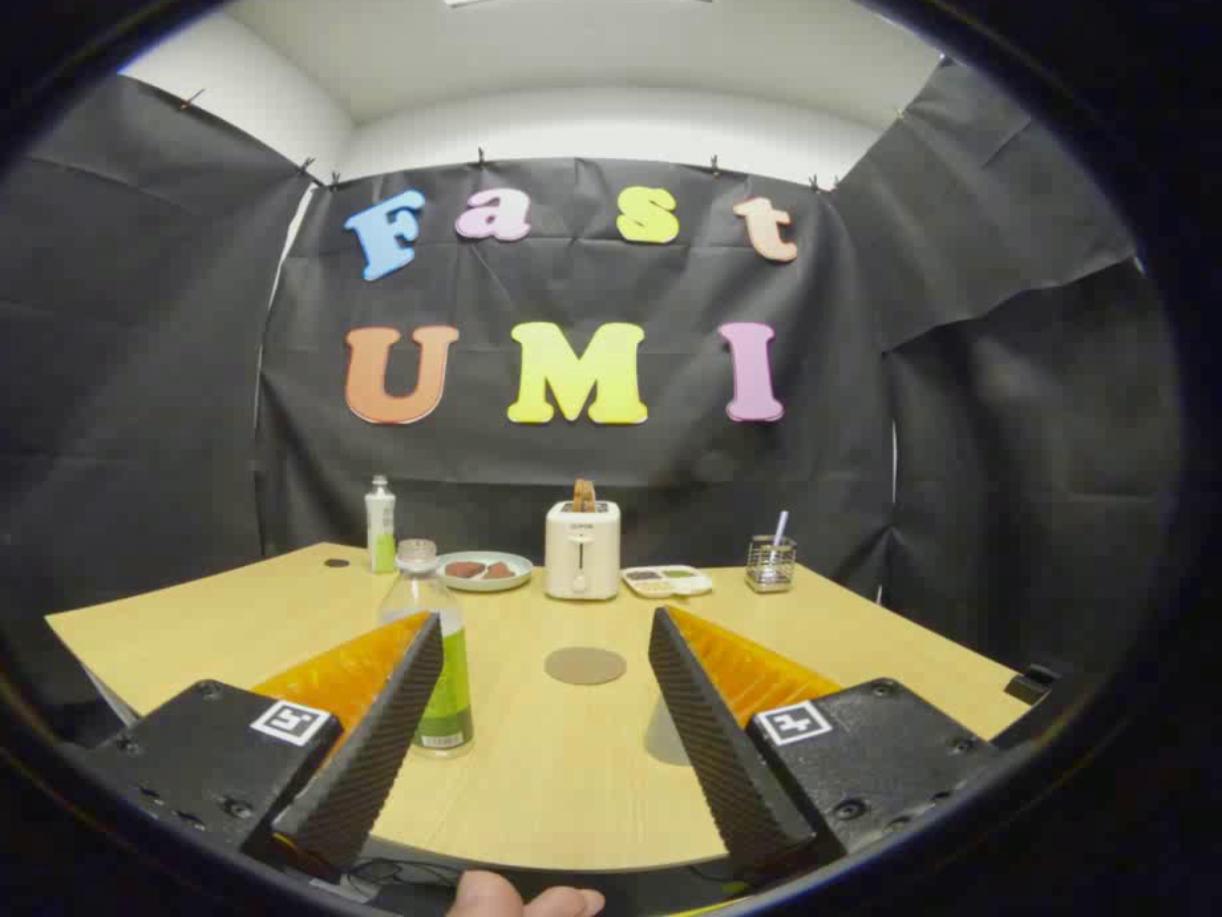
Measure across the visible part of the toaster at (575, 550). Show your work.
Physical size: about 12.0 cm
Endpoints: (545, 550), (619, 550)
Size in the image = 619 - 545 = 74 px
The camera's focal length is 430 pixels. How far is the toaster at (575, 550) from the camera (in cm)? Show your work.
Distance = focal length * physical size / size in the image = 430 * 12.0 / 74 = 69.7 cm
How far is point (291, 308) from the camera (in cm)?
96.2
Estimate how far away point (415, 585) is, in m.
0.262
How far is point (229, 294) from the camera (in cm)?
78.5
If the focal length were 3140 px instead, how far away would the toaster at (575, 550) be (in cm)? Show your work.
Distance = focal length * physical size / size in the image = 3140 * 12.0 / 74 = 509.2 cm
